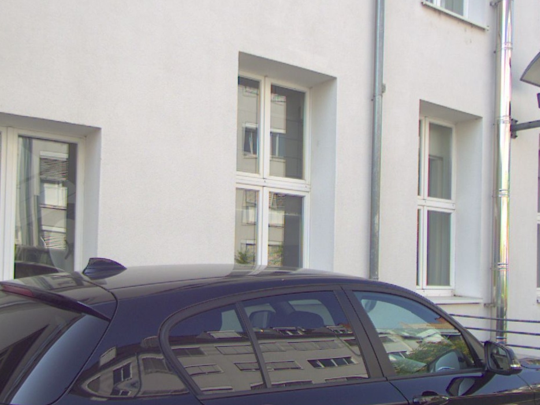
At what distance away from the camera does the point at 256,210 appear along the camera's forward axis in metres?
6.33

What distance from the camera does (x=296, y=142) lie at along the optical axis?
706 cm

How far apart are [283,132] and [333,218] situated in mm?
1714

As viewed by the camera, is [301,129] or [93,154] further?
[301,129]

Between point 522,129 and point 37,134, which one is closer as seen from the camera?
point 37,134

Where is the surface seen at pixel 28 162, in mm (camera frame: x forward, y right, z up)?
(8482, -3738, 615)

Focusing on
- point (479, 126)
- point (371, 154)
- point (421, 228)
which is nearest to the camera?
point (371, 154)

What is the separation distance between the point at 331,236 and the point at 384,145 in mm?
1345

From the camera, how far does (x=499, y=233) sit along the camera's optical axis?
8256 millimetres

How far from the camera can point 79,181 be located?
502cm

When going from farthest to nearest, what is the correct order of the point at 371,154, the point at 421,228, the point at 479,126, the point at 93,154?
the point at 421,228, the point at 479,126, the point at 371,154, the point at 93,154

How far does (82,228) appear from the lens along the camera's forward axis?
4.84 meters

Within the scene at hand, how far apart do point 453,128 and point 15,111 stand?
6.36 meters

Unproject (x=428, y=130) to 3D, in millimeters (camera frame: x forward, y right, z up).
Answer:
(8917, 2275, 988)

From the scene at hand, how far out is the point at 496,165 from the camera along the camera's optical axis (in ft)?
26.9

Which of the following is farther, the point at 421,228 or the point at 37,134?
the point at 421,228

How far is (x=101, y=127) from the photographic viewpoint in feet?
16.0

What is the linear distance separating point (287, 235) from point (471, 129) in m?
2.97

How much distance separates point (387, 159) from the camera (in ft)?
23.6

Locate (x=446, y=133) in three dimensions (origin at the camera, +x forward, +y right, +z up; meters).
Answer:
(8.79, 2.48, 0.93)

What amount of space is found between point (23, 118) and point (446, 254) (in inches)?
241

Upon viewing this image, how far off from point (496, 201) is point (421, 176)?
101cm

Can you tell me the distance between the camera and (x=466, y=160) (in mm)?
8547
